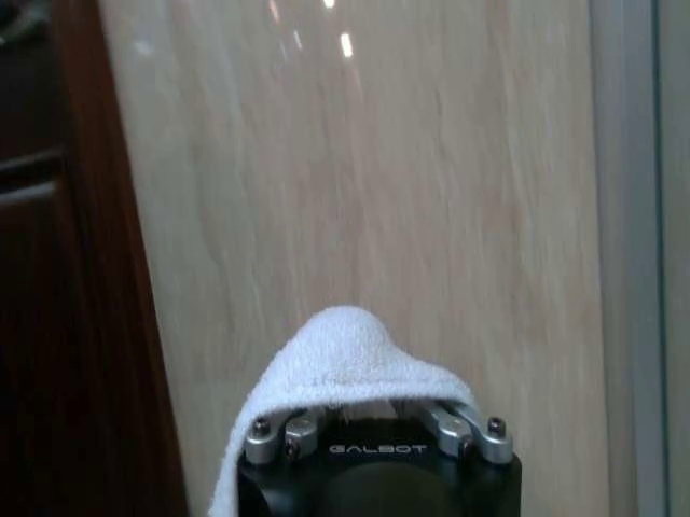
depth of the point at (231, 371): 40.4 cm
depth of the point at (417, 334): 36.7 cm
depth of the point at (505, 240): 34.4 cm
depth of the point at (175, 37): 37.2 cm
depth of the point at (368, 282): 36.9 cm
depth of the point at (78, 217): 50.9 cm
